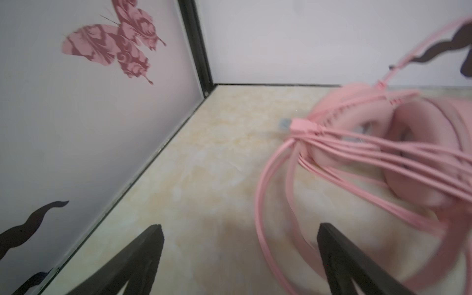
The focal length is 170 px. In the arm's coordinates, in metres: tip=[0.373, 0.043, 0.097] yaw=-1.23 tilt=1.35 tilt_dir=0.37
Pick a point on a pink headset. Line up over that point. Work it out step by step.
Pink headset: pixel (426, 164)
Spot straight below the gripper: (250, 280)
Gap right in the image ≈ 0.149 m
Gap up in the image ≈ 0.047 m
Image right, in the arm's axes = (cos(yaw), sin(yaw)) = (cos(-1.23), sin(-1.23)) = (0.334, -0.942)
Image up, in the arm's axes = (-sin(yaw), cos(yaw)) = (0.942, 0.334)
Move = gap right * image right + gap up * image up = 0.149 * (0.334, -0.942) + 0.047 * (0.942, 0.334) = (0.094, -0.125) m
Target = tip + move = (0.373, 0.043) + (0.094, -0.125) = (0.467, -0.082) m
Length of the move = sqrt(0.094^2 + (-0.125)^2) = 0.156 m
Lined up already (within 0.02 m)? 0.156 >= 0.02, so no
